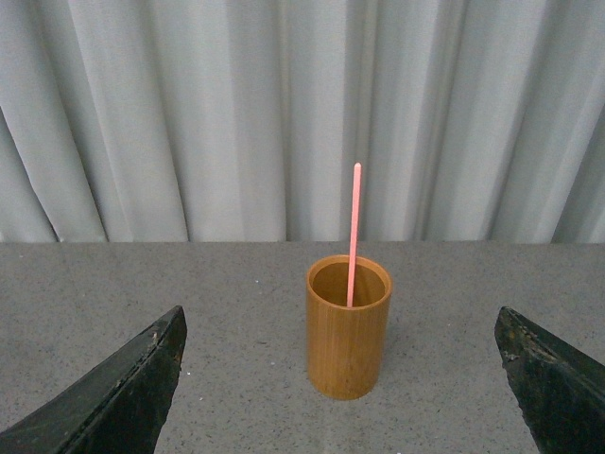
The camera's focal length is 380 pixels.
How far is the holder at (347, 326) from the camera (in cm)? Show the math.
True span ≈ 7.5 cm
Edge pixels: (306, 327), (385, 327)
Span in pixels = 385 − 306 = 79 px
Distance = focal length × true span / span in pixels = 380 × 7.5 / 79 = 36.1 cm
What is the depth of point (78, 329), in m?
0.477
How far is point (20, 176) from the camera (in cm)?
58.7
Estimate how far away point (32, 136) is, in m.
0.541
